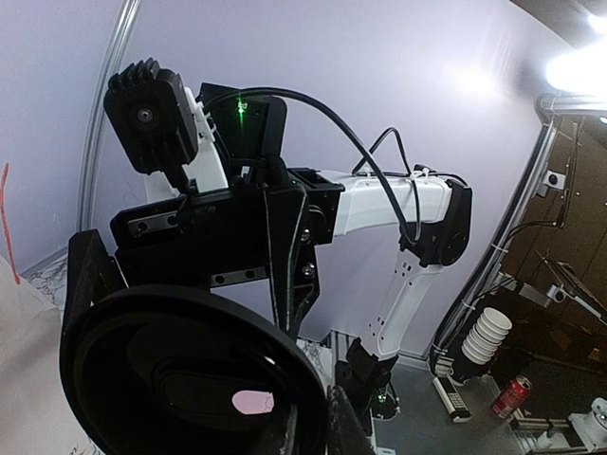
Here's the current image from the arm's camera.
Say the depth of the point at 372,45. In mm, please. 582 mm
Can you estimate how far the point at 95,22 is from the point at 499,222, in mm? 1047 mm
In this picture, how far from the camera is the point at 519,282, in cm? 69 cm
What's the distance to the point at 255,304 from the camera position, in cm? 77 cm
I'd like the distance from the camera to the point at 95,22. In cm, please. 49 cm
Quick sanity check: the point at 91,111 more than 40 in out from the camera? no
